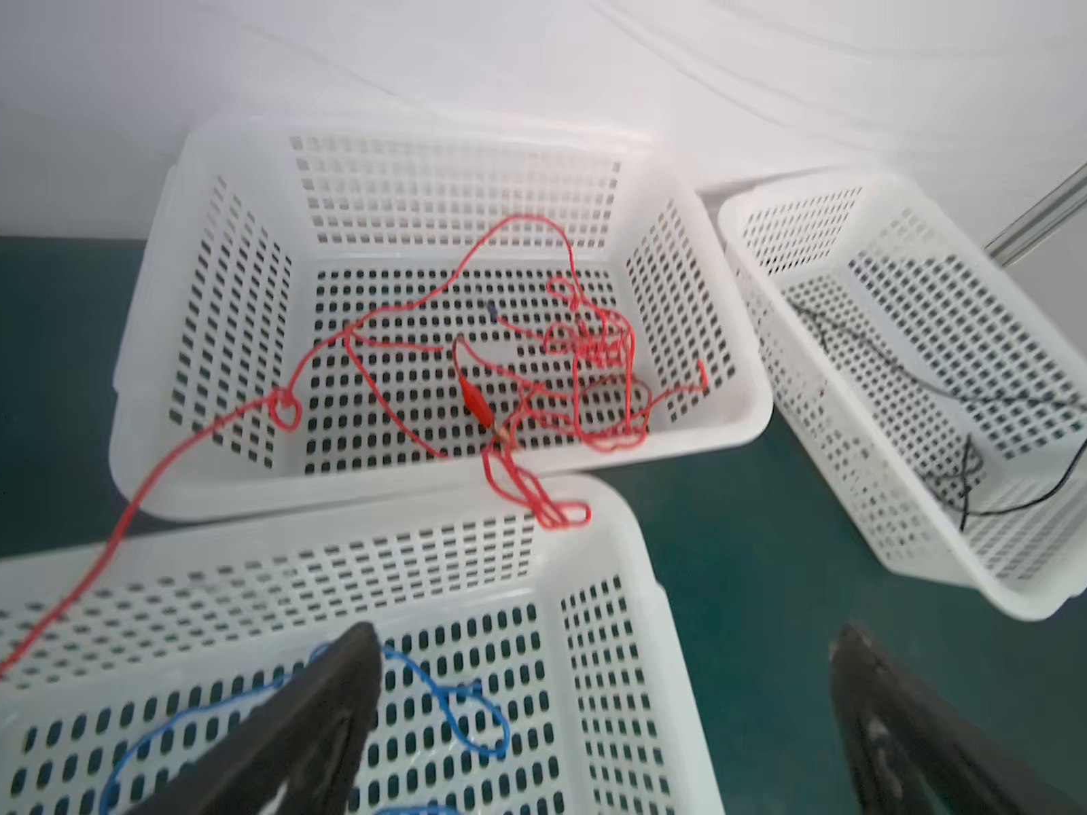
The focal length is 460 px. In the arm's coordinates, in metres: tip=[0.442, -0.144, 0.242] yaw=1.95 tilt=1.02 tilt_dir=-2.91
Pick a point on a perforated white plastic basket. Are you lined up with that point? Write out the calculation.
Perforated white plastic basket: at (314, 222)
Going straight down, the gripper lands at: (511, 676)
Offset right in the image: about -0.184 m
Offset up in the image: about 0.290 m
Image right, in the arm's axes = (cos(yaw), sin(yaw)) = (cos(1.95), sin(1.95)) = (-0.370, 0.929)
Image up, in the arm's axes = (-sin(yaw), cos(yaw)) = (-0.929, -0.370)
Move = offset right * image right + offset up * image up = -0.184 * (-0.370, 0.929) + 0.290 * (-0.929, -0.370) = (-0.201, -0.278) m
Target = tip + move = (0.442, -0.144) + (-0.201, -0.278) = (0.241, -0.422) m
Length of the move = sqrt((-0.201)^2 + (-0.278)^2) = 0.343 m
Lined up (within 0.02 m)? 0.343 >= 0.02, so no
